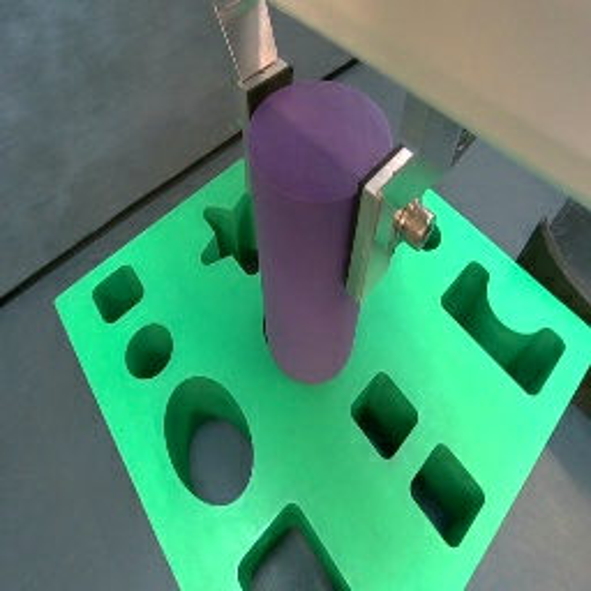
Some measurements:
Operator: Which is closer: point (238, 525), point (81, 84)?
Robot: Point (238, 525)
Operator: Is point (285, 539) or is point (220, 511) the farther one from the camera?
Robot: Point (285, 539)
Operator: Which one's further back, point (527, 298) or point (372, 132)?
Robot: Point (527, 298)
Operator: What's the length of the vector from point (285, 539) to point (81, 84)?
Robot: Around 297mm
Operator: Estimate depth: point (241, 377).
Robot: Around 197mm
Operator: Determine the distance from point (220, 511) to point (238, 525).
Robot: Around 10mm
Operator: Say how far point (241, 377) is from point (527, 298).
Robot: Around 173mm
